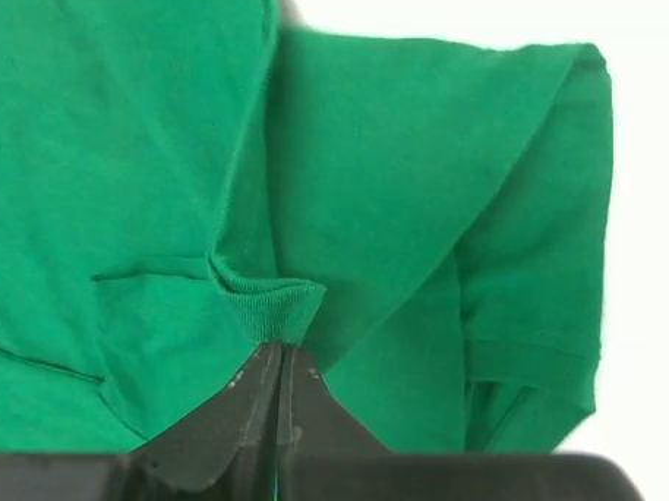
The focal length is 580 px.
Is the camera more than 40 centimetres away from the spot at 565,32? No.
Is the camera more than 6 centimetres away from the spot at 505,473? No.
Is the camera more than 10 centimetres away from the spot at 545,239? Yes.
Is the camera more than 40 centimetres away from the spot at 662,500? No.
Is the camera more than 20 centimetres away from the spot at 152,293? Yes.
Is the camera more than 9 centimetres away from the spot at 554,390? Yes.
